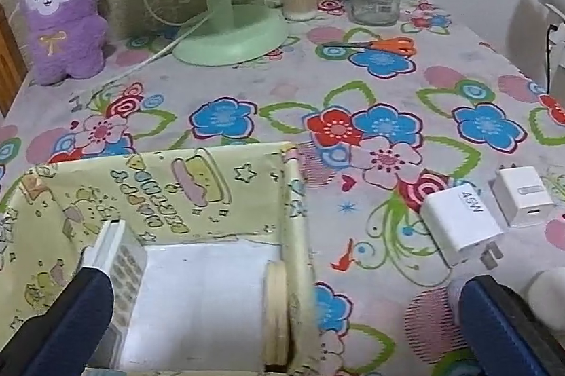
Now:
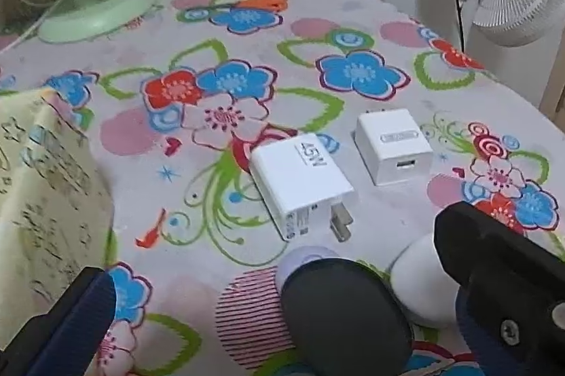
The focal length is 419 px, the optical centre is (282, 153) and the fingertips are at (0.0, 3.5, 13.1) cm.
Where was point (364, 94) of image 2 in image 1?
[494, 146]
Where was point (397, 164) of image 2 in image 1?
[528, 212]
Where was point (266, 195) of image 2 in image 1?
[436, 232]
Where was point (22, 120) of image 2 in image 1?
[257, 166]
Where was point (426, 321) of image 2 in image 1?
[553, 331]
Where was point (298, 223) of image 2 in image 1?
[463, 255]
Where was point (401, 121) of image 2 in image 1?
[530, 176]
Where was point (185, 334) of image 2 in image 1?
[382, 339]
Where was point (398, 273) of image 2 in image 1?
[532, 296]
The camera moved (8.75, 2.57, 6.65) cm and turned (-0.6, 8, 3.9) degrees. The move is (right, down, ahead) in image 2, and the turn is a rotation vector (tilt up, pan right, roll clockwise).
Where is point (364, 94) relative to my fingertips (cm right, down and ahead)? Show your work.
Same point in image 1: (494, 146)
Lens distortion: too large to triangulate
Depth by eye ≈ 33.9 cm
Right of the camera ≈ 6.8 cm
Down from the camera ≈ -4.9 cm
Offset = (right, down, depth) - fingertips = (6.8, -4.9, 33.9) - (0.0, 3.5, 13.1) = (6.8, -8.4, 20.8) cm
Between the fingers? no
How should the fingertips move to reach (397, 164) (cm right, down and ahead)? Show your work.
Same point in image 1: (528, 212)
Lens distortion: too large to triangulate
Depth by eye ≈ 25.6 cm
Right of the camera ≈ 7.2 cm
Down from the camera ≈ 0.7 cm
Offset = (right, down, depth) - fingertips = (7.2, 0.7, 25.6) - (0.0, 3.5, 13.1) = (7.2, -2.8, 12.5) cm
Between the fingers? no
